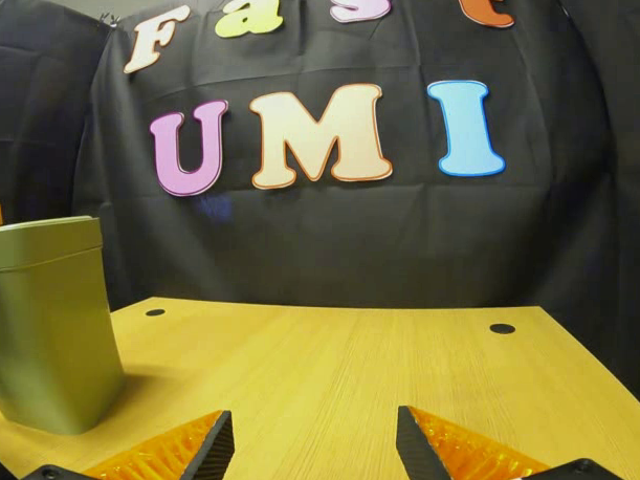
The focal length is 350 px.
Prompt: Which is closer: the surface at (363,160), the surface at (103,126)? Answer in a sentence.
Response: The surface at (363,160) is in front.

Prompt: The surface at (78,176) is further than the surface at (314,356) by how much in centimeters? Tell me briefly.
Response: 44.6 cm behind.

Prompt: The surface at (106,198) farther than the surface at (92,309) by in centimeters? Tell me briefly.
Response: 63.2 cm farther.

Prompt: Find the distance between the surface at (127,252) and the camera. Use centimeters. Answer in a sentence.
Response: The surface at (127,252) sits about 101.6 cm away.

